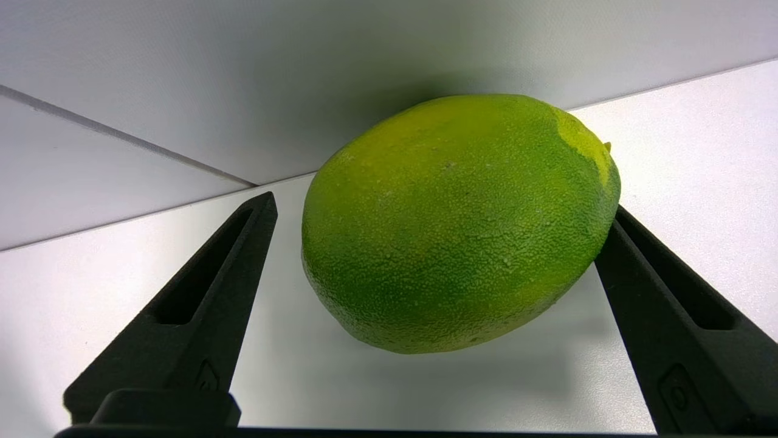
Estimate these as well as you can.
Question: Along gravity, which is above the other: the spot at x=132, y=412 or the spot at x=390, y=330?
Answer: spot at x=132, y=412

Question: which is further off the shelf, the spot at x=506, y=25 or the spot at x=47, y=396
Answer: spot at x=506, y=25

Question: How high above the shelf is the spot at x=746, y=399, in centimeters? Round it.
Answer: 7

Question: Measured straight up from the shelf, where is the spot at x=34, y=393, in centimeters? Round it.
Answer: 0

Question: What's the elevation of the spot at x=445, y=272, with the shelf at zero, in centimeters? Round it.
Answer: 7

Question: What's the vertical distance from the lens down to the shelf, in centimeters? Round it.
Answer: 15

